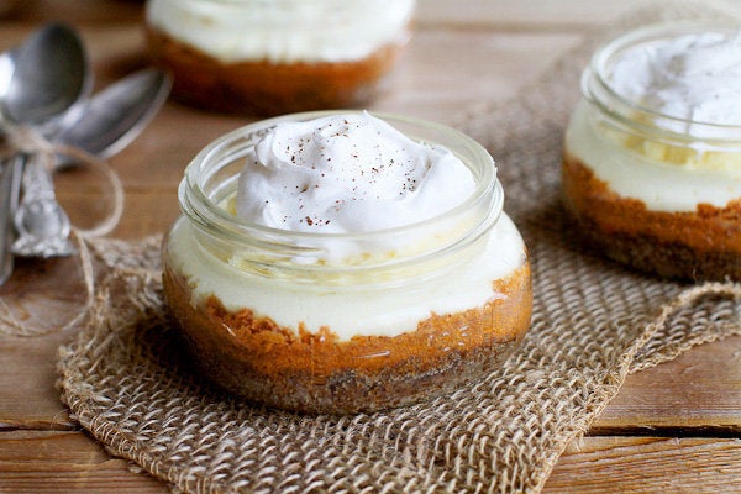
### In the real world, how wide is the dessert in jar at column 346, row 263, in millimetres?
87 mm.

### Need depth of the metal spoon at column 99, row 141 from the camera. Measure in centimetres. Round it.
49 cm.

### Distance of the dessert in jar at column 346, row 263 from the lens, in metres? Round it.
0.33 m.

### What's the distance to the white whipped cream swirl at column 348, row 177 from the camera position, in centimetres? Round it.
34 cm.

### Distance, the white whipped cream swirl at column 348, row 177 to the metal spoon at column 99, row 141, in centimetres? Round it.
18 cm.

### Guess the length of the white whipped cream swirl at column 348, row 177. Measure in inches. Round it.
2 in.

